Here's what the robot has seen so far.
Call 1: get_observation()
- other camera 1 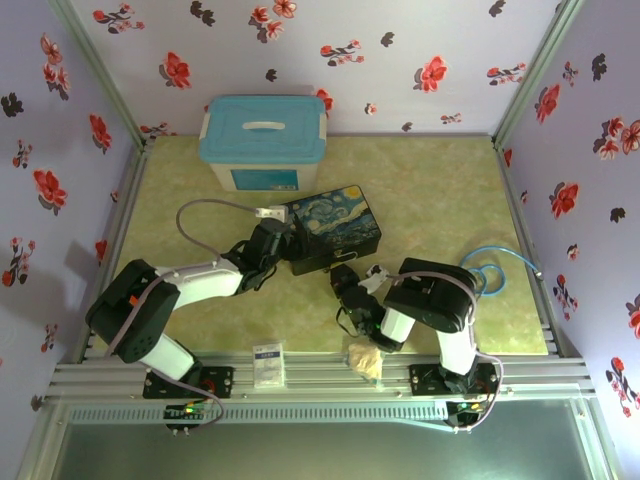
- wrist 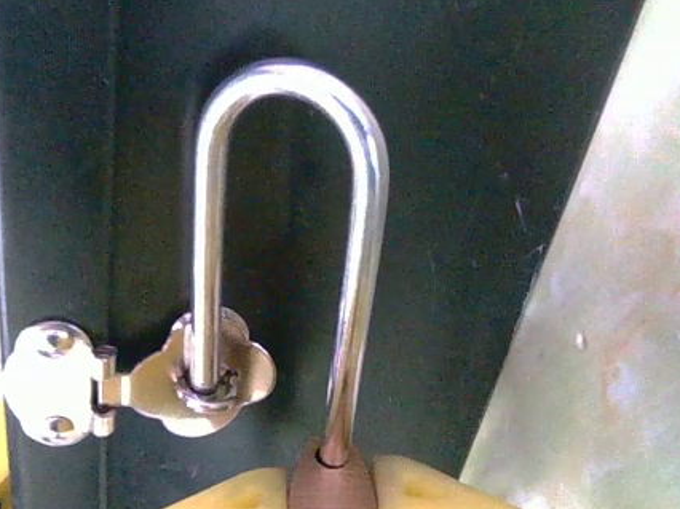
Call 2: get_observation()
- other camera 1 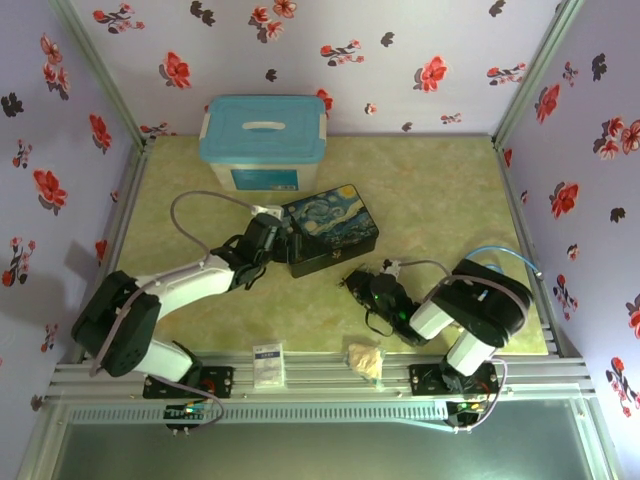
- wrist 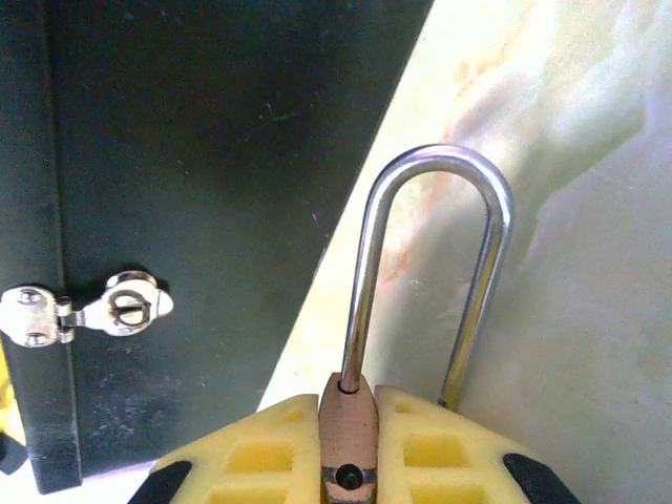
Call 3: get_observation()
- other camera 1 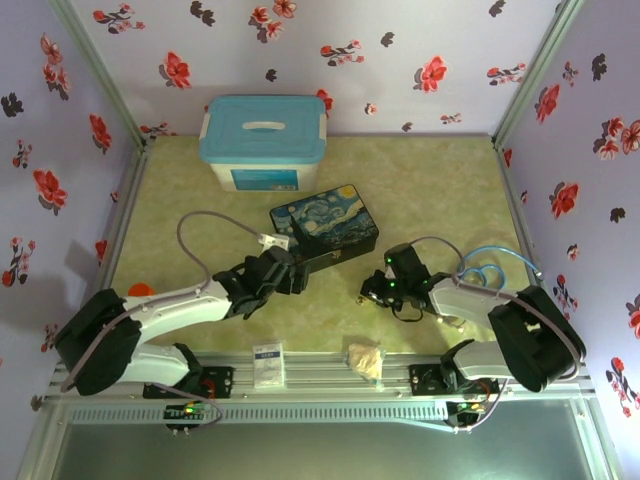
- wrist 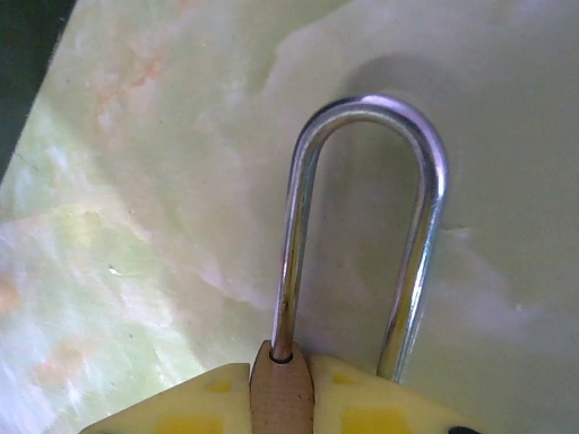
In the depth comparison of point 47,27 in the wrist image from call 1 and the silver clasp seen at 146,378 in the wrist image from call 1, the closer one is point 47,27 in the wrist image from call 1.
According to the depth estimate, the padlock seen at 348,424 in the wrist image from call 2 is 7.8 cm from the camera.
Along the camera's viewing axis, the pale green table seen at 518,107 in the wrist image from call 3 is 5.9 cm out.
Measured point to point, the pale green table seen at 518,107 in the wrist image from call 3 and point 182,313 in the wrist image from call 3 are 9.4 cm apart.
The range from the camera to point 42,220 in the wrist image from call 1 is 7.5 cm.
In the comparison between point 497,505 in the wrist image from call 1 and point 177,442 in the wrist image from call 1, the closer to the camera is point 497,505 in the wrist image from call 1.
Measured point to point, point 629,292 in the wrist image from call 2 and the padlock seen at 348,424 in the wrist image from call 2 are 5.2 cm apart.
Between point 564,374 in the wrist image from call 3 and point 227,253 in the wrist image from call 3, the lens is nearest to point 564,374 in the wrist image from call 3.
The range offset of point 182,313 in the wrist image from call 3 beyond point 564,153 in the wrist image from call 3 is 6.2 cm.
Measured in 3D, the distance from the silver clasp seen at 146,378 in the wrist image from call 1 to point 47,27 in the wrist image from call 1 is 4.7 cm.
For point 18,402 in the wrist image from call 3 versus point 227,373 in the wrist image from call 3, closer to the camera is point 227,373 in the wrist image from call 3.
